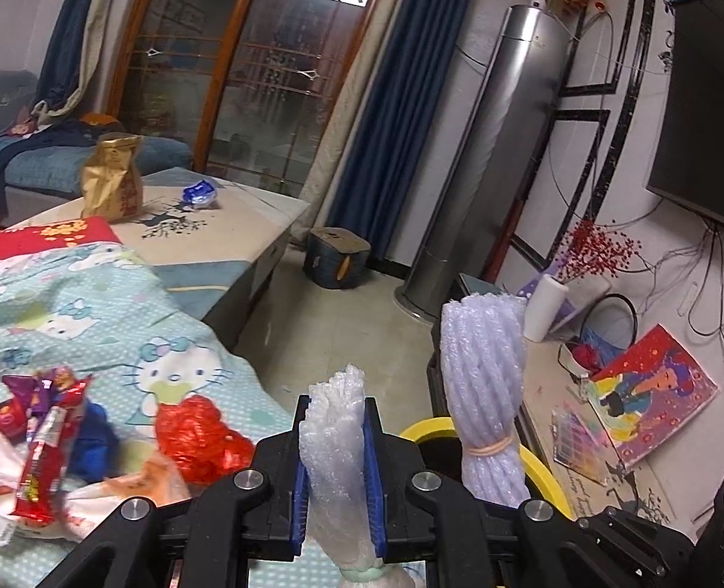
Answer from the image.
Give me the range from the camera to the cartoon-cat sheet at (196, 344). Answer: Looks like 0.35 m.
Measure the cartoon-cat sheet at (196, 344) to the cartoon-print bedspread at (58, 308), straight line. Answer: Somewhere around 0.18 m.
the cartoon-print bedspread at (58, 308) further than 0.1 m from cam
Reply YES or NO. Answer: YES.
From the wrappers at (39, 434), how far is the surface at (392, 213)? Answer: ~2.05 m
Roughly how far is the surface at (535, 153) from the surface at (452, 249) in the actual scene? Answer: That's roughly 0.73 m.
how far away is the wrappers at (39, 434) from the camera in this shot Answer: It's about 0.14 m away.
